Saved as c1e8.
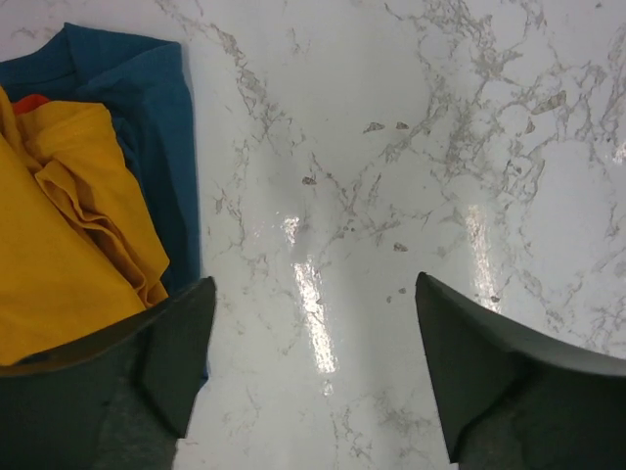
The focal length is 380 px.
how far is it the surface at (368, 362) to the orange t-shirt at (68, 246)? 8.7 in
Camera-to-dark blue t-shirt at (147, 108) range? 10.7 in
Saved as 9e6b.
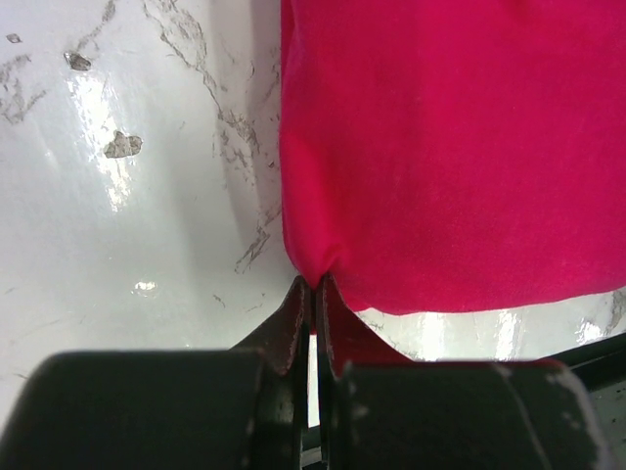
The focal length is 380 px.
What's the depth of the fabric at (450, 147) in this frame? 5.4 in
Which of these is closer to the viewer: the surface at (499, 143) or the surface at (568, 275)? The surface at (499, 143)
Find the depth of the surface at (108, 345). 5.4 in
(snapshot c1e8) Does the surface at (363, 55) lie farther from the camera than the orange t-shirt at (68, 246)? Yes
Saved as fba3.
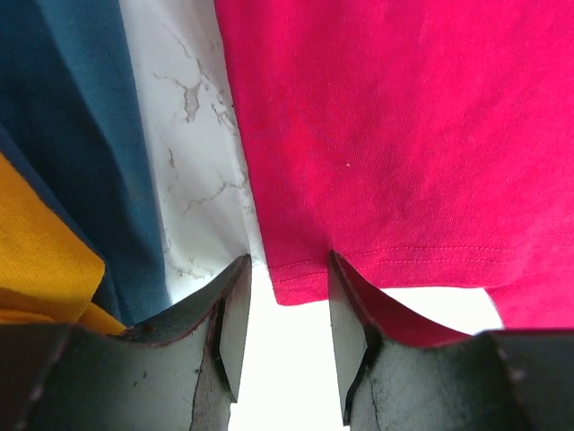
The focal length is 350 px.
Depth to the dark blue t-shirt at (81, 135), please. 4.2 in
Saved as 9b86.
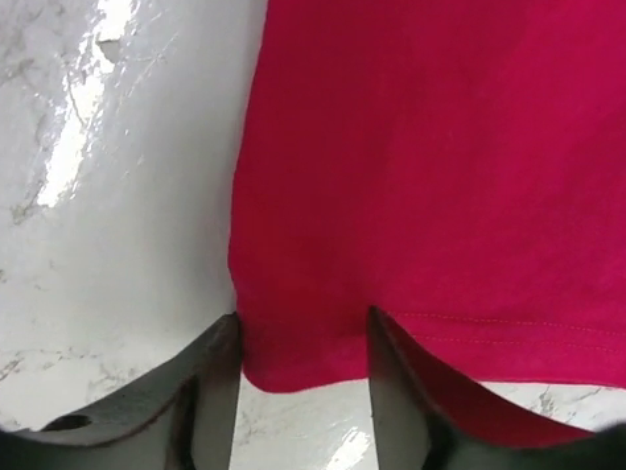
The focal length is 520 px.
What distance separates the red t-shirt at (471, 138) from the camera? 5.3 in
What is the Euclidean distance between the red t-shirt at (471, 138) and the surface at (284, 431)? 4.3 in
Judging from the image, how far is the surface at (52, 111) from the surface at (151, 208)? 1.2 in
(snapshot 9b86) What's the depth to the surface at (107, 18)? 4.5 in
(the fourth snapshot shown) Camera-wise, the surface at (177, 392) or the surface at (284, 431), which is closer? The surface at (177, 392)
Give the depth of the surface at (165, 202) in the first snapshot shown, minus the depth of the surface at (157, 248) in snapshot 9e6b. 6.3 in
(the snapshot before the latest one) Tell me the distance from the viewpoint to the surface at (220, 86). 4.4 in
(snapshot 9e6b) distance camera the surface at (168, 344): 5.7 in
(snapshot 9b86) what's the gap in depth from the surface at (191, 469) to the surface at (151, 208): 1.9 in
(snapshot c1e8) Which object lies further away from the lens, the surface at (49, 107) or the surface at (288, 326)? The surface at (288, 326)
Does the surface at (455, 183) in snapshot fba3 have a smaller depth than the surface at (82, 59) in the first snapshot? Yes
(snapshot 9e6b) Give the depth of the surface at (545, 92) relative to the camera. 5.6 in
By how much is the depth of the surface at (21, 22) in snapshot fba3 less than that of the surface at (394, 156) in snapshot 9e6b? 1.8 in
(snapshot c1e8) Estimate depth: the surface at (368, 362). 11.9 in
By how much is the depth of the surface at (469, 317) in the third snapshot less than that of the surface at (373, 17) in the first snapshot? 3.3 in
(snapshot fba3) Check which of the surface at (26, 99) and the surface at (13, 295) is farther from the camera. The surface at (26, 99)
